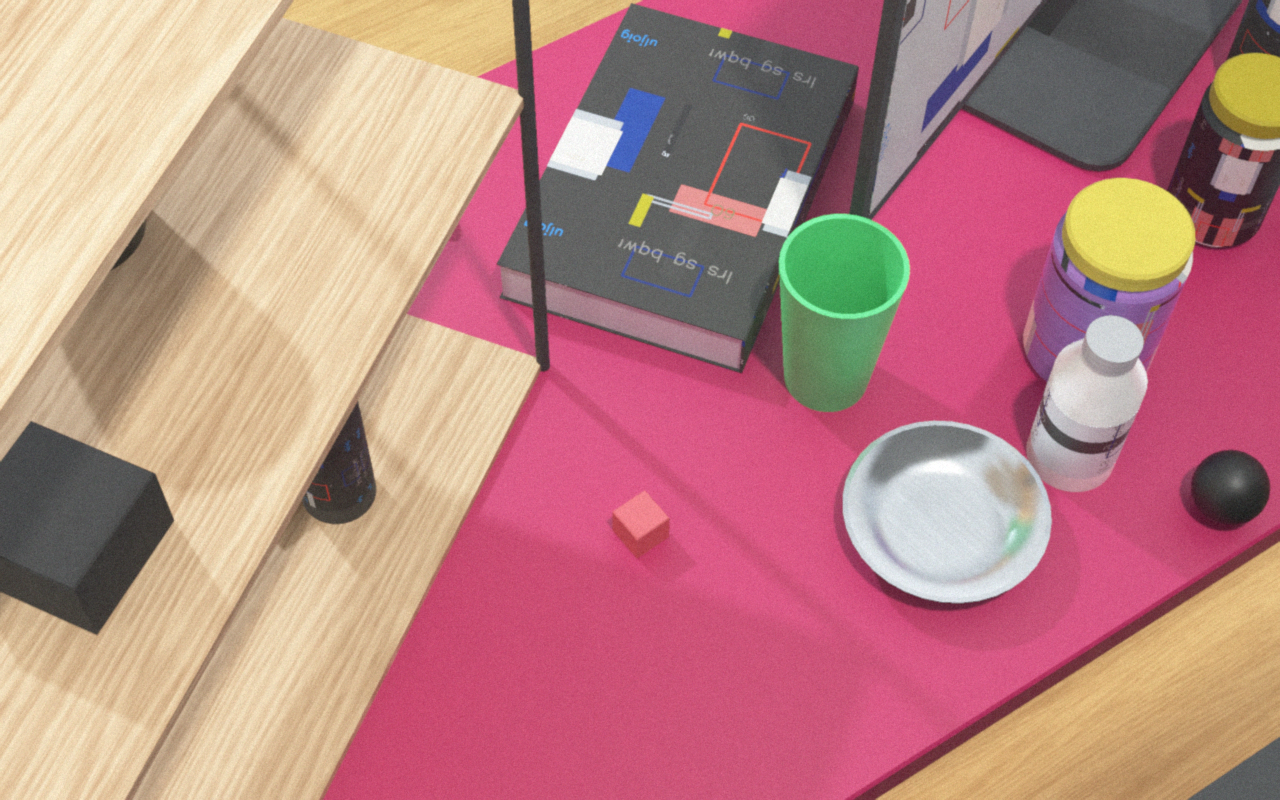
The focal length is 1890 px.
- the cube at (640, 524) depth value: 104.7 centimetres.
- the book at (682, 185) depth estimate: 116.2 centimetres.
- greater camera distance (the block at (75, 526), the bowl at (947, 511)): The bowl.
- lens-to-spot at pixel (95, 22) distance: 63.2 centimetres.
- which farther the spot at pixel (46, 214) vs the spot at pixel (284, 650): The spot at pixel (284, 650).
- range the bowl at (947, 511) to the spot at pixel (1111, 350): 13.9 centimetres.
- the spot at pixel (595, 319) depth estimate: 114.2 centimetres.
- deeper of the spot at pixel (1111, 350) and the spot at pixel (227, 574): The spot at pixel (1111, 350).
